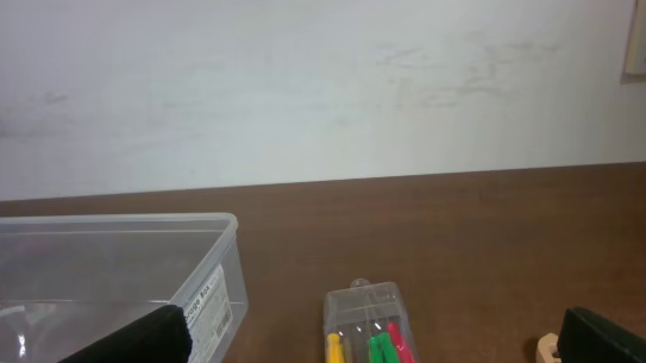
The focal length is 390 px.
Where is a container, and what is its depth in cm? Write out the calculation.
Pixel: (371, 352)
Edge pixels: (324, 341), (413, 338)
Size in pixels = √((413 − 324)² + (341 − 338)²) = 89 px
Real size ≈ 7.4 cm
Distance = focal length × real size / size in pixels = 390 × 7.4 / 89 = 32.4 cm
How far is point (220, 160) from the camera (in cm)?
63.3
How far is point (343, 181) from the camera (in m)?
0.632
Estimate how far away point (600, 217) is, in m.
0.471
